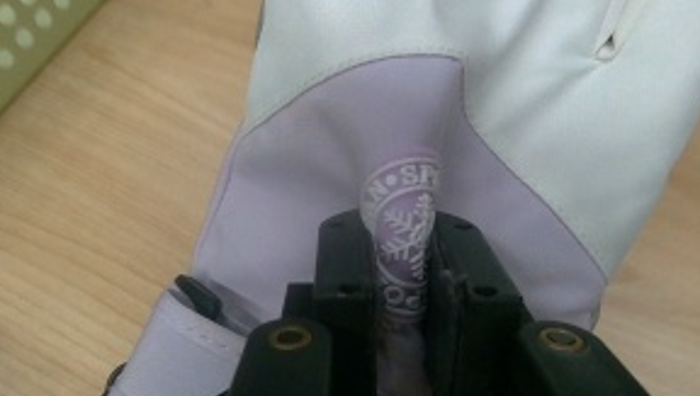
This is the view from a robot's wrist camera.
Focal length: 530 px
The straight-line distance between the surface at (681, 324) and the surface at (241, 32) is 259 mm.
The distance from the camera to the surface at (241, 32) is 300 mm.
Along the camera's viewing axis, the surface at (577, 35) is 101 mm out.
The surface at (667, 392) appears at a camera distance of 204 mm.
A string stretched from the surface at (149, 86) to the surface at (577, 35) would measure 238 mm.
Looking through the camera, the surface at (178, 168) is about 260 mm away.
The real-world distance between the surface at (178, 168) and the surface at (424, 212) is approximately 196 mm.
The photo places the surface at (424, 212) at a depth of 89 mm.
